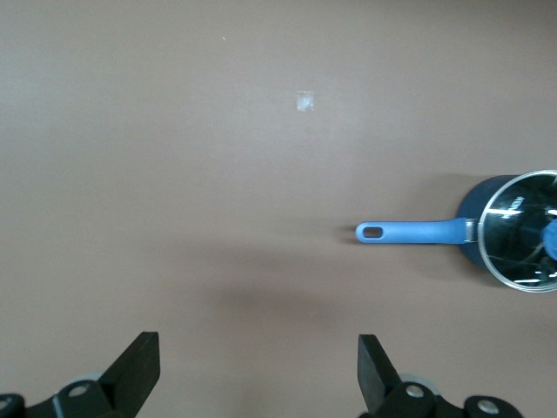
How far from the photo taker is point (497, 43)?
516 millimetres

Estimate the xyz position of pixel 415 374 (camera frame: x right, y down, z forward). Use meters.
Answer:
(0.227, 0.274, 0.565)

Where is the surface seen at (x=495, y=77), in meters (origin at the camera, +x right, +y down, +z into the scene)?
(0.334, -0.210, 0.521)

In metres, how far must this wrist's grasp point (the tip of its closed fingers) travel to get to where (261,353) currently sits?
0.441

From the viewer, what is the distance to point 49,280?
0.563 meters

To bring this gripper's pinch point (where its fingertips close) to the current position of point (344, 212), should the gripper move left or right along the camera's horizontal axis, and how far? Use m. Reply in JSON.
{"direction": "right", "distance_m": 0.112}

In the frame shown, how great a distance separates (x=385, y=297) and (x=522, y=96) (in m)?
0.384

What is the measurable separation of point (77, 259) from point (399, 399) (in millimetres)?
593

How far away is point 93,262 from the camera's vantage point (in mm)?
559

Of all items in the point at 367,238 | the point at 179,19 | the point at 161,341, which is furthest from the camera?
the point at 161,341

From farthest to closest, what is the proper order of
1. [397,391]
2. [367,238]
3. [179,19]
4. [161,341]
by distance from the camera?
[161,341] → [179,19] → [367,238] → [397,391]

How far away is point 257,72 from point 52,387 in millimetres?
636

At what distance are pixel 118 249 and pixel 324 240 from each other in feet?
1.112

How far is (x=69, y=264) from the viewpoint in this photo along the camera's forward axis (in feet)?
1.835

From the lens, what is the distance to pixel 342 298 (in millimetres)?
557

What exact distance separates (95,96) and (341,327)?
1.799ft

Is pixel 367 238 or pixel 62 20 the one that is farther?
pixel 62 20

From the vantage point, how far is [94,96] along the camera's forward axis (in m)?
0.533

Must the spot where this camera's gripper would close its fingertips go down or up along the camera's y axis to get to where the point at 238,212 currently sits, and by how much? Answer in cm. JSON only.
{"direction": "up", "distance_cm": 6.3}

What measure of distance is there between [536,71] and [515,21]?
3.28 inches

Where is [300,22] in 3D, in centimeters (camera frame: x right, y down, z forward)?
(3.0, -29.4, 51.8)

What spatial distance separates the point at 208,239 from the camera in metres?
0.552

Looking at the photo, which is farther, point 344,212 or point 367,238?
point 344,212

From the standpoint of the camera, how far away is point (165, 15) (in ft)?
1.705

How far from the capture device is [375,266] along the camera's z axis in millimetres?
552

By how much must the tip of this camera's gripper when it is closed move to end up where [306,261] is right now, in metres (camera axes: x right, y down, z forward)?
(0.052, 0.018, 0.388)

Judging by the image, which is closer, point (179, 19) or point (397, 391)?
point (397, 391)
